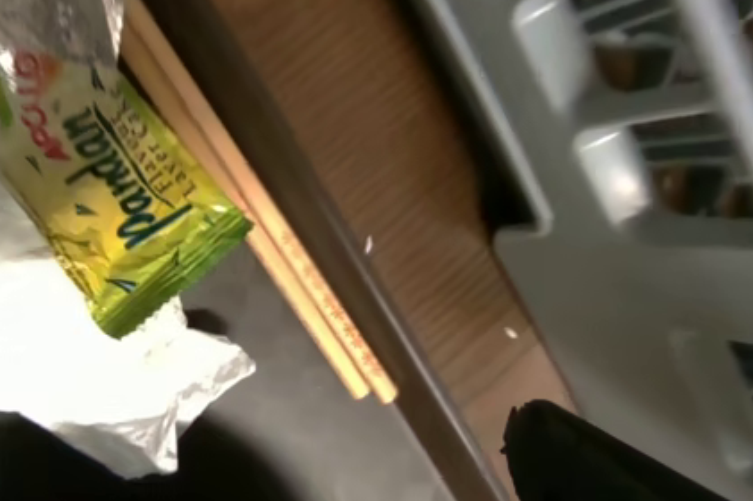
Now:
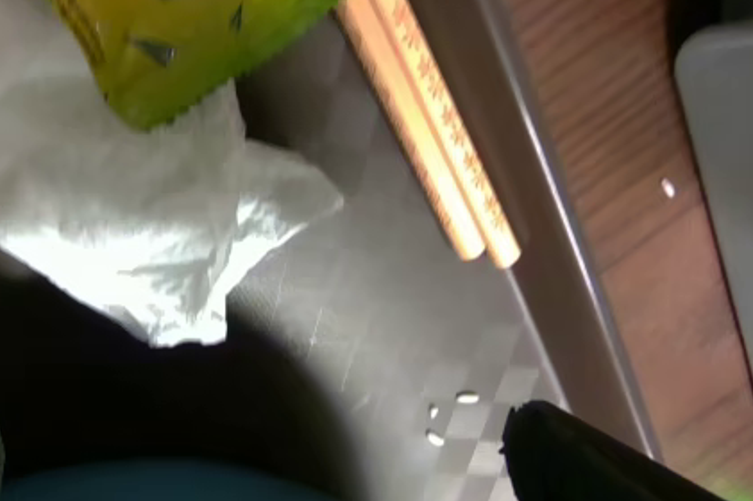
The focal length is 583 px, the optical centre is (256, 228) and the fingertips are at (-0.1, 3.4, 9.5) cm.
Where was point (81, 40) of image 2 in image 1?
[79, 286]
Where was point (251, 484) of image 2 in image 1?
out of view
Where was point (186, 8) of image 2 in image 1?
[143, 255]
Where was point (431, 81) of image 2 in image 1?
[313, 278]
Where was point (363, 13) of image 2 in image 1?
[261, 240]
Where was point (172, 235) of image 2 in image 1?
[139, 399]
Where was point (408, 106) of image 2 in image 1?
[299, 296]
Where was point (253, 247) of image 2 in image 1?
[197, 402]
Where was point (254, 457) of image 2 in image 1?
out of view
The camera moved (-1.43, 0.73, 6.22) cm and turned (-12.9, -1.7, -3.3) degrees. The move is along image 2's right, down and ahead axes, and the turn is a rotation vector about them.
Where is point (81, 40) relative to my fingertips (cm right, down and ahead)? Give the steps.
Same point in image 1: (79, 286)
Lens distortion: small
Without the rotation = (79, 286) rotated by (12.9, 1.7, 3.3) degrees = (98, 144)
Disparity in y = 144 − 40 = 104 px
Pixels from centre = 144 − 228 = -84 px
Depth = (focal length × move down − pixels from centre × move ahead) / disparity = (583 × 0.73 − (-84) × 6.22) / 104 = (425.59 − (-522.48)) / 104 = 948.07 / 104 = 9.1 cm
Right of the camera = (x − centre x) × depth / focal length = (81 − 256) × 9.1 / 583 = -2.7 cm
Down from the camera = (y − centre y) × depth / focal length = (40 − 228) × 9.1 / 583 = -2.9 cm
From the fingertips = (right, down, depth) − fingertips = (-2.7, -2.9, 9.1) − (-0.1, 3.4, 9.5) = (-2.6, -6.3, -0.4) cm
Is that point where the fingertips would close? no
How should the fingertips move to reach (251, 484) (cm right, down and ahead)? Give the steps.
Same point in image 1: out of view, so can't triangulate
Depth ≈ 13.5 cm
Right of the camera = (x − centre x) × depth / focal length = (251 − 256) × 13.5 / 583 = -0.1 cm
Down from the camera = (y − centre y) × depth / focal length = (484 − 228) × 13.5 / 583 = 5.9 cm
From the fingertips = (right, down, depth) − fingertips = (-0.1, 5.9, 13.5) − (-0.1, 3.4, 9.5) = (0.0, 2.5, 4.0) cm
Is that point where the fingertips would close? no
